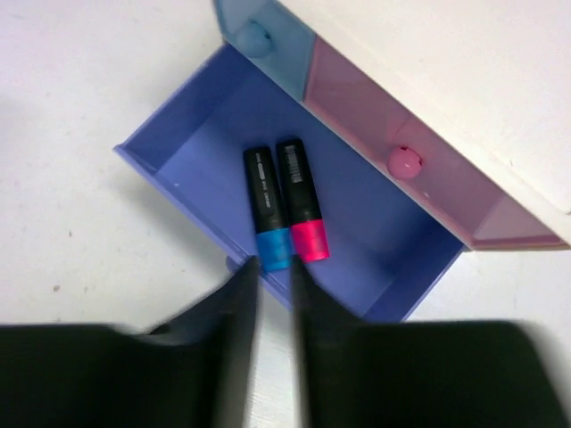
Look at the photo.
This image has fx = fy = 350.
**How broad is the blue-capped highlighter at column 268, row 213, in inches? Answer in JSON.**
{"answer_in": 1.0}

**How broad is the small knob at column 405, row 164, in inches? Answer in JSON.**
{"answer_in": 0.7}

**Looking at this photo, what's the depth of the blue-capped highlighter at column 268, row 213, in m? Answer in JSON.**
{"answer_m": 0.291}

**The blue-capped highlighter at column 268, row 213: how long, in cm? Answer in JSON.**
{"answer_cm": 10.4}

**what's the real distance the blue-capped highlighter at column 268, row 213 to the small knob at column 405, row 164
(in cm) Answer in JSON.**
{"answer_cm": 12.8}

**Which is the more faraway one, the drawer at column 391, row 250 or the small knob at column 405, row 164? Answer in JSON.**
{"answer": "drawer"}

